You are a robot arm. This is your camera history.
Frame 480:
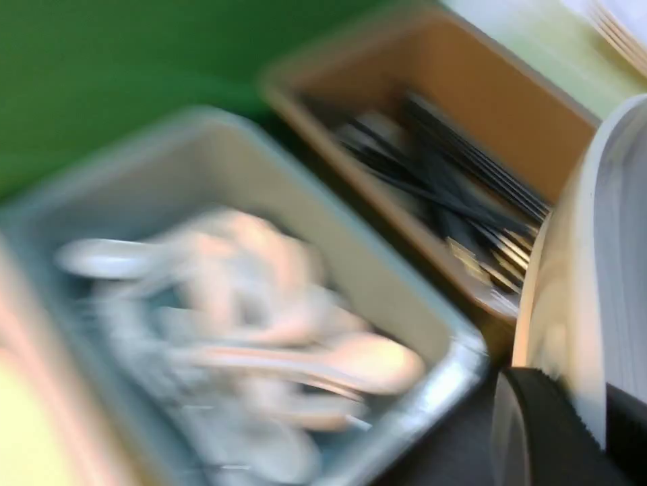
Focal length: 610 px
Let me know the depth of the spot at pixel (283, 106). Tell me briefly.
Around 551 millimeters.
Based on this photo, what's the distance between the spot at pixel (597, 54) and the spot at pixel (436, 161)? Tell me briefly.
roughly 303 millimeters
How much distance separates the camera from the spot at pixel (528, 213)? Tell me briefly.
It's about 616 millimeters away.
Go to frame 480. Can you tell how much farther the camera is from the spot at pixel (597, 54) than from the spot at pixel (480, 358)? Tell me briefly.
About 326 millimeters.
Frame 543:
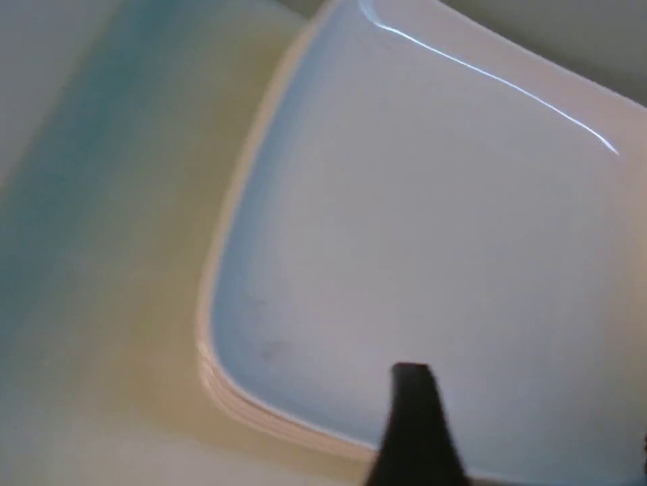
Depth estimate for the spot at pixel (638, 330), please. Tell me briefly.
It's about 317 millimeters away.
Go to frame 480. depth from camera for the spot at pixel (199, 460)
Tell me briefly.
I'd estimate 449 millimeters.
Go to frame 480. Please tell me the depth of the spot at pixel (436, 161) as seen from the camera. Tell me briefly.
About 643 millimeters.
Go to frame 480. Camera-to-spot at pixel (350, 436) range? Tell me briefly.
I'd estimate 466 millimeters.
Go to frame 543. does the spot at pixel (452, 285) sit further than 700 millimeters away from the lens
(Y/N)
N
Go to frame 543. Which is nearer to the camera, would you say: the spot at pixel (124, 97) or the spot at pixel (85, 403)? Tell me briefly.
The spot at pixel (85, 403).
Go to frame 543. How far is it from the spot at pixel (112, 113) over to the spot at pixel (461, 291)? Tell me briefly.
About 194 millimeters apart.
